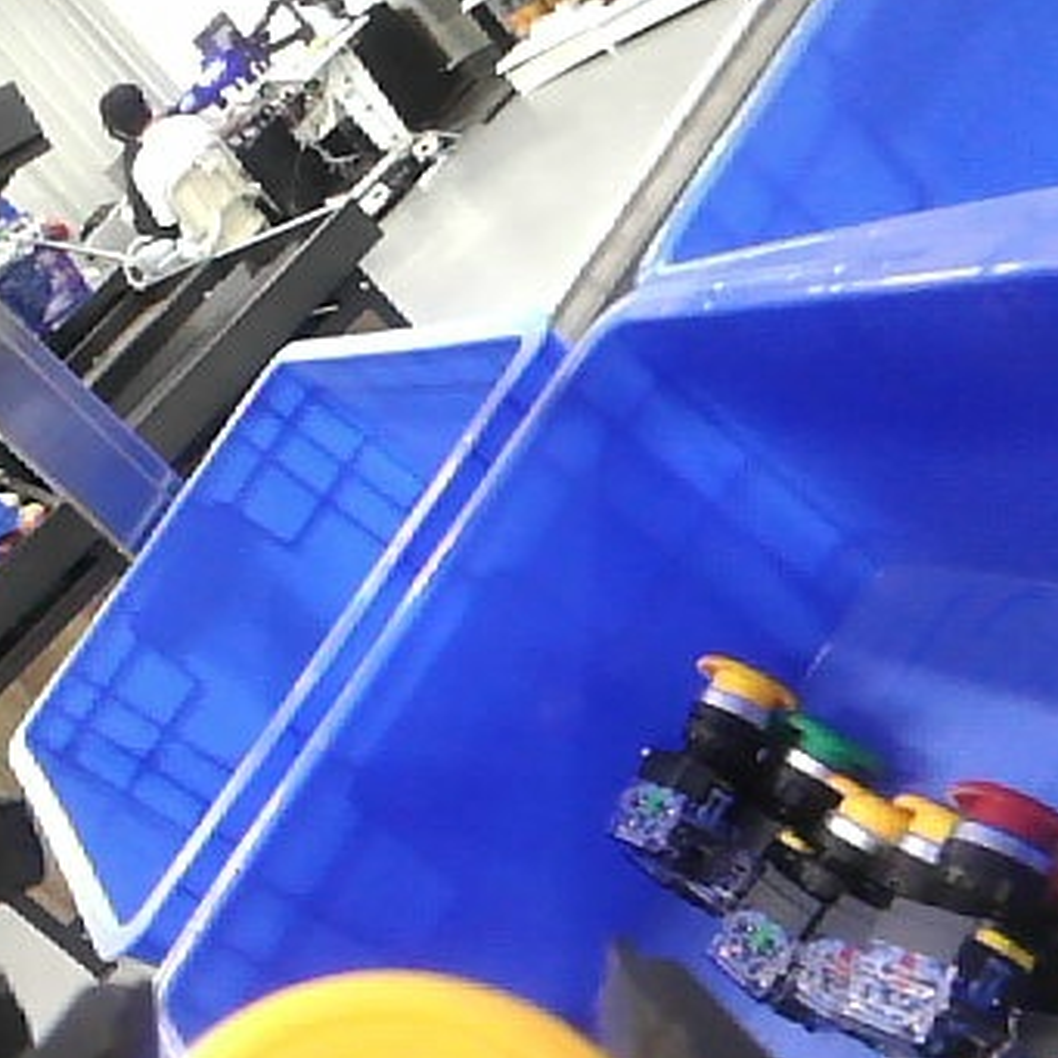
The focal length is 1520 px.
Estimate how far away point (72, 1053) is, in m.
0.098
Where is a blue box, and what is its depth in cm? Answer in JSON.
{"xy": [994, 470], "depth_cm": 48.3}
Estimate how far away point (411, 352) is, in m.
0.778
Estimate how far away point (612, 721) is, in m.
0.591
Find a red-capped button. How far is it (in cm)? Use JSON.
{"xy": [1000, 808], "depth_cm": 42.0}
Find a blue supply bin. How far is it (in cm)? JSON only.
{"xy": [153, 749], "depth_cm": 102.1}
